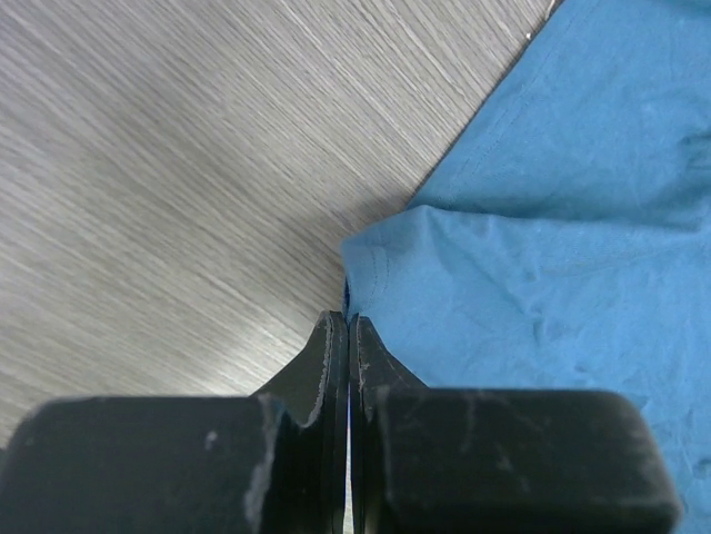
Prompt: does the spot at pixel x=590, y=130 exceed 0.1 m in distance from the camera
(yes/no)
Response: Yes

